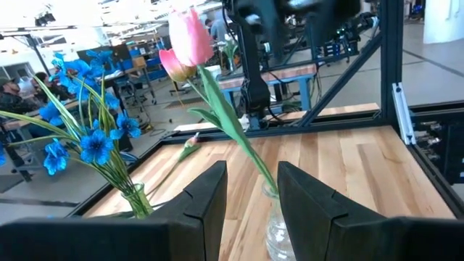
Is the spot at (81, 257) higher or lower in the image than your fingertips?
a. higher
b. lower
b
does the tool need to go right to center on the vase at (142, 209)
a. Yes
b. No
b
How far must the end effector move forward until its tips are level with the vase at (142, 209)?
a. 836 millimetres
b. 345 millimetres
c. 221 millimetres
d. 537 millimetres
c
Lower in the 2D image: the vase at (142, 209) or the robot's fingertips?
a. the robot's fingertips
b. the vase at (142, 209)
b
